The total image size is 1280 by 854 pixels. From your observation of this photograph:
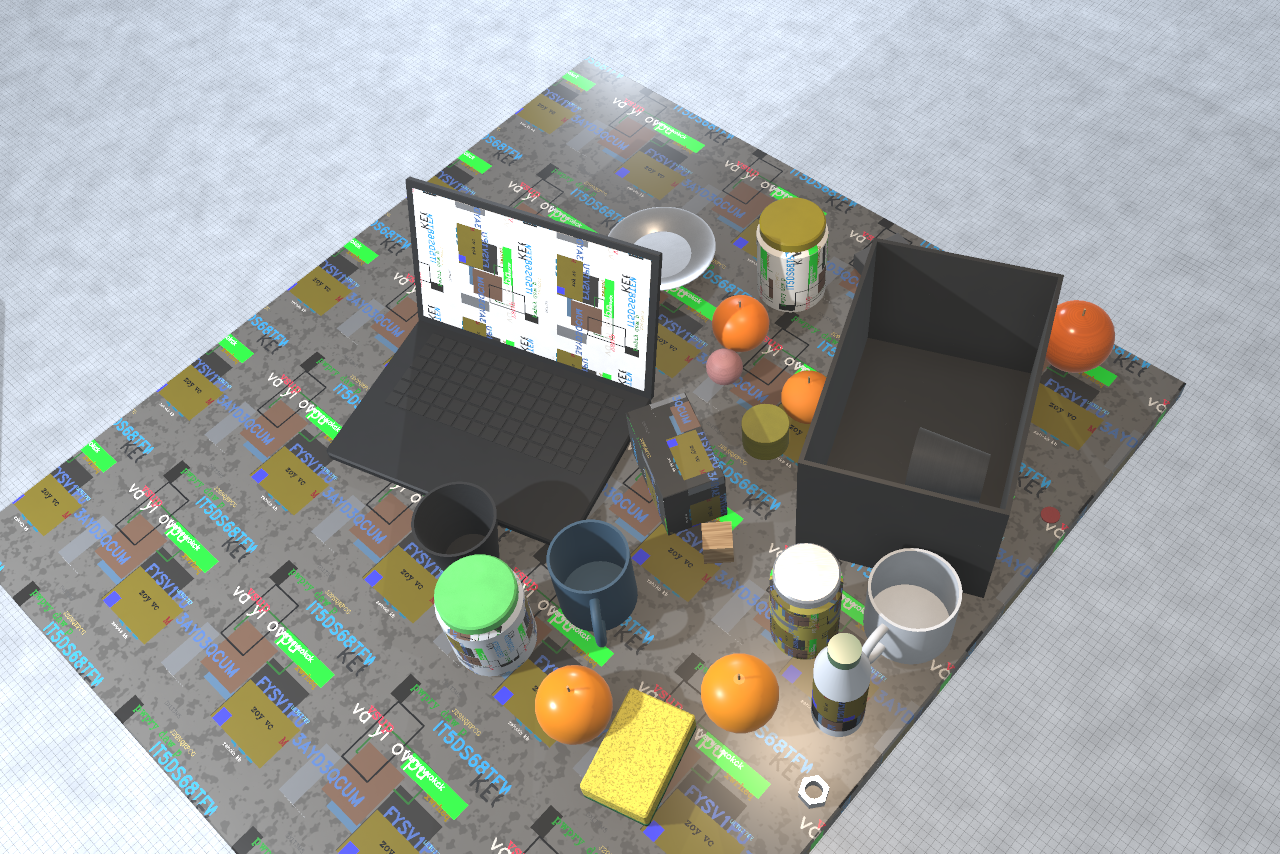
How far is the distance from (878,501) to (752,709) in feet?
0.760

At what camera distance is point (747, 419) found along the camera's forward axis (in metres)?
1.375

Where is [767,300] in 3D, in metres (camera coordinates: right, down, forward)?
(0.155, -0.153, 1.496)

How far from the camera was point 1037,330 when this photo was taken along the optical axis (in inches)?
53.27

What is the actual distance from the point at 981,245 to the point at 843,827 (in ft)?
3.737

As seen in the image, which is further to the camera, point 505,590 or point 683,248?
point 683,248

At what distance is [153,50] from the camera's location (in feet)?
9.505

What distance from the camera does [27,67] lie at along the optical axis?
2904 millimetres

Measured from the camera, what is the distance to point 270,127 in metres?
2.706

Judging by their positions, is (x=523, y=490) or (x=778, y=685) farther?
(x=523, y=490)

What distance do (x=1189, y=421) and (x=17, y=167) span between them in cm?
244.2

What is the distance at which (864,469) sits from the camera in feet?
4.472

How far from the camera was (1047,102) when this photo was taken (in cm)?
253.2

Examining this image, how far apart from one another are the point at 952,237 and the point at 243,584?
1.530 meters

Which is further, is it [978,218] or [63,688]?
[978,218]

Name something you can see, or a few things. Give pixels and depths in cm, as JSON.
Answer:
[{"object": "cup", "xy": [947, 466], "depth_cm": 128.0}, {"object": "nut", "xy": [817, 783], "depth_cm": 116.7}]

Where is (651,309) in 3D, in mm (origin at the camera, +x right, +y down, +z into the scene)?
(13, -129, 1352)

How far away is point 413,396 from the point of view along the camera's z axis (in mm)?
1464
